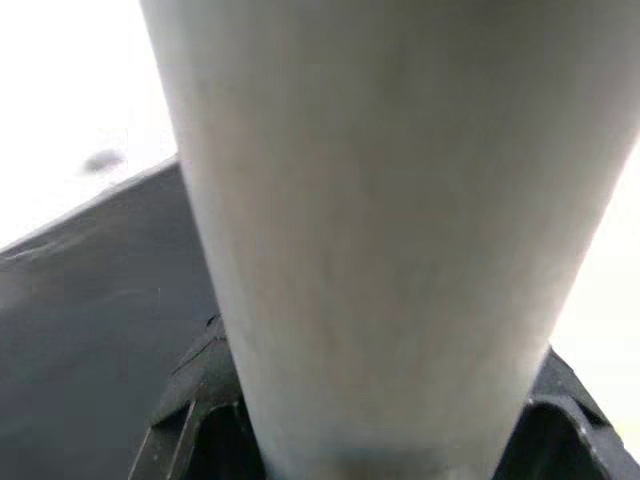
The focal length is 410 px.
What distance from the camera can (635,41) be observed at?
3.5 centimetres

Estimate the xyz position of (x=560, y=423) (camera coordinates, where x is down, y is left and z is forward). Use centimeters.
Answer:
(2.8, -3.7, 6.1)

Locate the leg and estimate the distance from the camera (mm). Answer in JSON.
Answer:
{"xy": [380, 220], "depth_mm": 43}

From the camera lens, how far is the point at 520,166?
0.131 feet

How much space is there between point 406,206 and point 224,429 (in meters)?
0.045

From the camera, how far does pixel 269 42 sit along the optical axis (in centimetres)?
3.7

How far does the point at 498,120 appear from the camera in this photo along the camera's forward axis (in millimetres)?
37

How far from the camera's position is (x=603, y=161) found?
0.043 meters

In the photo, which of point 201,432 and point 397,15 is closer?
point 397,15

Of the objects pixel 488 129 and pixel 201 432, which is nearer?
pixel 488 129

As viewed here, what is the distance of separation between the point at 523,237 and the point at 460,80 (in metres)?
0.019

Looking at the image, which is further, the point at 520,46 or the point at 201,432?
the point at 201,432

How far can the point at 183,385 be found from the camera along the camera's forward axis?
0.216 feet

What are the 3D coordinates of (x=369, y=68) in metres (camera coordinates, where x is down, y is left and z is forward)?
(-0.015, -0.004, 0.036)

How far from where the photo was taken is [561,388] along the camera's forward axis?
0.064 meters

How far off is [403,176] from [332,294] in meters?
0.017

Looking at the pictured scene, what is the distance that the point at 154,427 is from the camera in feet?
0.199
